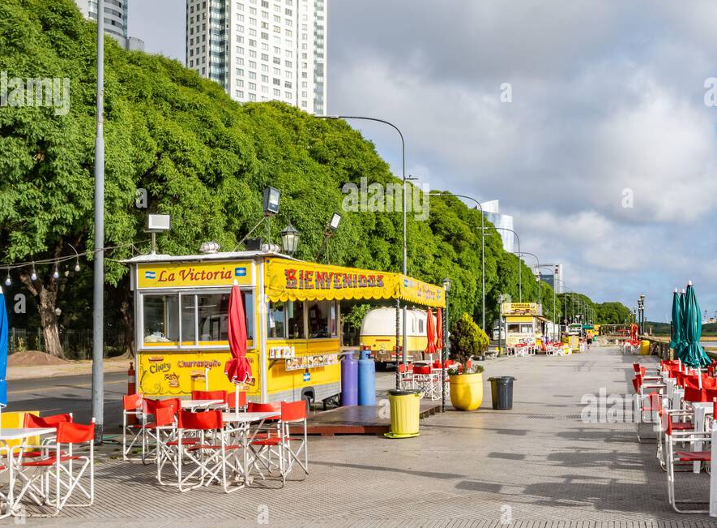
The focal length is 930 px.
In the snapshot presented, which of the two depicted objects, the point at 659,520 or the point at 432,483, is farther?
the point at 432,483

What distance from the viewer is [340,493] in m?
11.2

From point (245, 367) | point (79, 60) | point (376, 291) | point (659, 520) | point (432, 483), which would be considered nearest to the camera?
point (659, 520)

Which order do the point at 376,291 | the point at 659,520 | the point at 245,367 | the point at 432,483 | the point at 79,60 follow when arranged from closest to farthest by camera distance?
the point at 659,520, the point at 432,483, the point at 245,367, the point at 376,291, the point at 79,60

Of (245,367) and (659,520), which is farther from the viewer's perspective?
(245,367)

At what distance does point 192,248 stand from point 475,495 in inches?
1168

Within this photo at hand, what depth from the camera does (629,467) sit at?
42.6 feet

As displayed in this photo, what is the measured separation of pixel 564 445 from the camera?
50.6 ft

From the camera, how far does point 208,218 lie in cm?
4032

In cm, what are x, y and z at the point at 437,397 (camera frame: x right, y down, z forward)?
(222, 371, 2608)

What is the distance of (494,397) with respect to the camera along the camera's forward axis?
22.6 m

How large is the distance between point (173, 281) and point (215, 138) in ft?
89.5

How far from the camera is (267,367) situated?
16.8 m

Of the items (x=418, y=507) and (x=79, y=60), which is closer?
(x=418, y=507)

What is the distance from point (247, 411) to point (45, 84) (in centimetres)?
2073

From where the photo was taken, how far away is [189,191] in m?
39.2

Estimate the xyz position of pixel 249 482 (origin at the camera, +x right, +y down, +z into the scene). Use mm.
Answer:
(-1375, 2743, 11865)

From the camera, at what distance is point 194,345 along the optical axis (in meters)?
16.5

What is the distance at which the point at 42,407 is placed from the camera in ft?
78.0

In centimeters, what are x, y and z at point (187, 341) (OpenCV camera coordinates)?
(-301, 136, 1658)

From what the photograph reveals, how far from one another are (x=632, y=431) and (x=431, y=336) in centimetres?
1213

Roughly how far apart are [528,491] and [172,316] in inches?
311

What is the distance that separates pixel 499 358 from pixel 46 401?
130 ft
